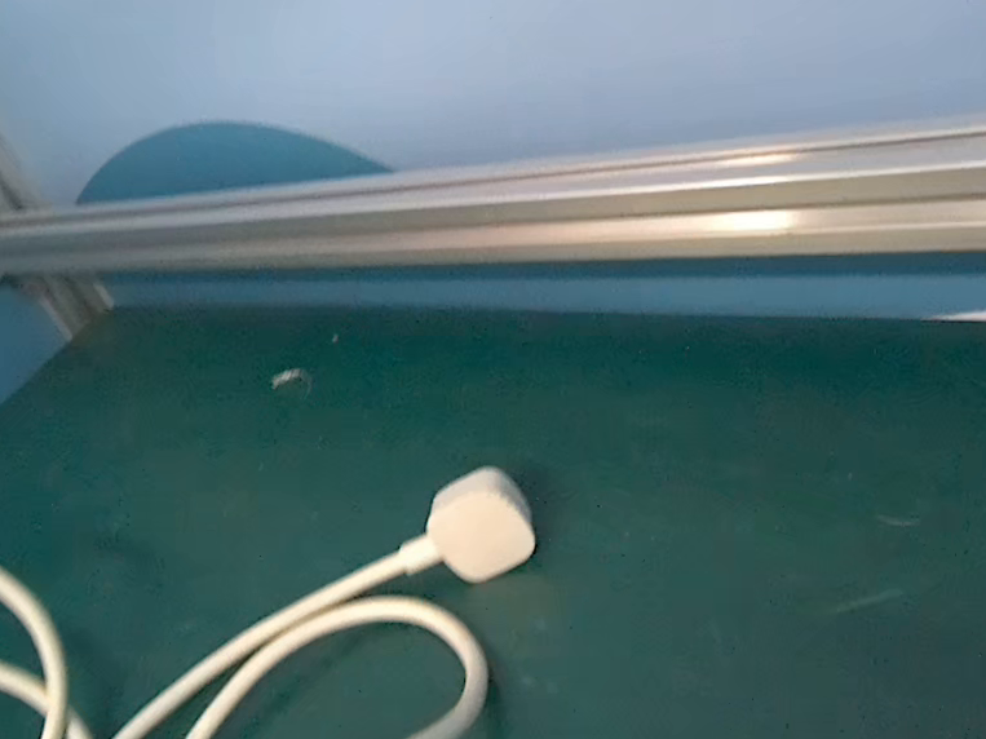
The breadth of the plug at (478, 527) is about 3.8cm.
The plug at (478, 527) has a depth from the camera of 32.5cm.
